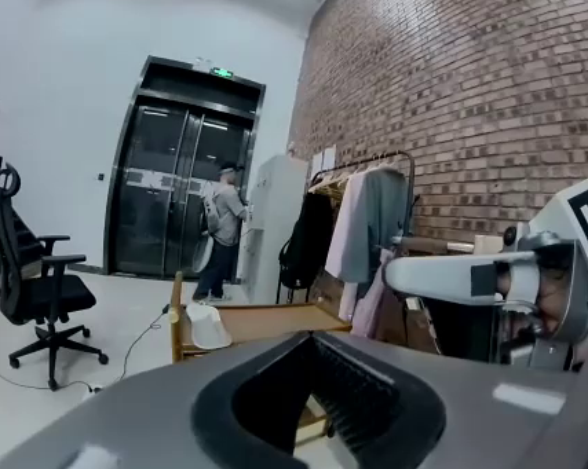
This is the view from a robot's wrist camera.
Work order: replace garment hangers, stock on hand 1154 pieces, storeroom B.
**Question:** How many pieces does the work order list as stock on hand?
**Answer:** 1154 pieces

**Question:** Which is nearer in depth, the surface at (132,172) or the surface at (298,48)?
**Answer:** surface at (132,172)

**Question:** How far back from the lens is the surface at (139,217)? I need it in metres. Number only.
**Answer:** 2.68

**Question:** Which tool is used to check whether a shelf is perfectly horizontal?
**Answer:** A spirit level

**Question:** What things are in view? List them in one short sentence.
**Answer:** In view are a black office chair, dark double doors, a person with a backpack, a pale cabinet, a rack of clothes, a brick wall, a wooden piece of furniture with a white object on it, and part of a robot arm.

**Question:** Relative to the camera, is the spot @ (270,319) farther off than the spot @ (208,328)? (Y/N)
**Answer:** Y

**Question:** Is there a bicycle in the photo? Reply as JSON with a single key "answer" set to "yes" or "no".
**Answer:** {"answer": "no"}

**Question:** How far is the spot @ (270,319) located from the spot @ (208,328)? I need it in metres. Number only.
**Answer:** 0.30

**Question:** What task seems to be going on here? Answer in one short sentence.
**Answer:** No clear task is under way; the gripper is empty and faces a room with hanging clothes.

